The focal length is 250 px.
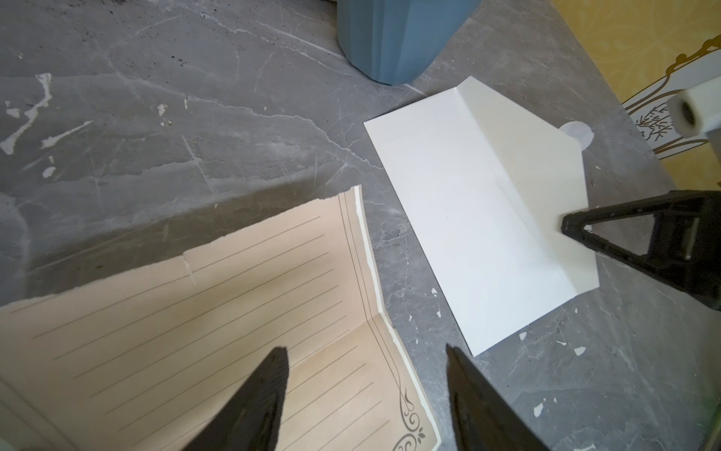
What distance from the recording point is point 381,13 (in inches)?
8.02

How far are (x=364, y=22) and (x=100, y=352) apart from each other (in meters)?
0.27

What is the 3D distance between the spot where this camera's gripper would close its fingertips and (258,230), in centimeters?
8.3

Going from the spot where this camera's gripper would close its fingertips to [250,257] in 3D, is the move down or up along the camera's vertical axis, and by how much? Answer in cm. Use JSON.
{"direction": "up", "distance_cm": 3.0}

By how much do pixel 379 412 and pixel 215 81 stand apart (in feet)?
0.89

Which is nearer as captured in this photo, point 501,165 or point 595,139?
point 501,165

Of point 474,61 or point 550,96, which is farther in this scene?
point 550,96

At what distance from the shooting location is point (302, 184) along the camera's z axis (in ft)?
0.68

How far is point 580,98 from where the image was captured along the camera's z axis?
0.41 m

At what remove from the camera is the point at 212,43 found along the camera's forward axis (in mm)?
224

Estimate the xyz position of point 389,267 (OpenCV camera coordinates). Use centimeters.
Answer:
(2.2, 3.8, 21.0)

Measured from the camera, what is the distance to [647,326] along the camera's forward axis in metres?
0.29

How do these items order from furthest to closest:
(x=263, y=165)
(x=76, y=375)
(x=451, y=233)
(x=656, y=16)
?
(x=656, y=16)
(x=451, y=233)
(x=263, y=165)
(x=76, y=375)

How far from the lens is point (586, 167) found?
353 mm

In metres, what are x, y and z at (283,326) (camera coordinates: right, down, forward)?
(-0.050, 0.064, 0.160)

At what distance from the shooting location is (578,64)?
450 millimetres

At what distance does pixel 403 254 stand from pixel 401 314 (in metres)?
0.04

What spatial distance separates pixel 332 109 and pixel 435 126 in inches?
4.56

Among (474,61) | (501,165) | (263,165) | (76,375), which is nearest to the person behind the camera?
(76,375)

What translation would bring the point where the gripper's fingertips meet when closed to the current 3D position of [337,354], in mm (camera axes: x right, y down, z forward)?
(-18, 39, 81)

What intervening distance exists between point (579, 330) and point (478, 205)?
6.14 inches

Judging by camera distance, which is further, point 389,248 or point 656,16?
point 656,16

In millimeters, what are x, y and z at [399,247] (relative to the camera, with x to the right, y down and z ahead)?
(32, 23, 219)

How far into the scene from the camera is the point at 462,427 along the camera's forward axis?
0.259 feet

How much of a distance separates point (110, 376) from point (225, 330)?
49mm

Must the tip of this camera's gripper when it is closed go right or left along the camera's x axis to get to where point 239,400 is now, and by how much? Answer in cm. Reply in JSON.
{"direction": "left", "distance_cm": 3.4}

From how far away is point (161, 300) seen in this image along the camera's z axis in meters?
0.12
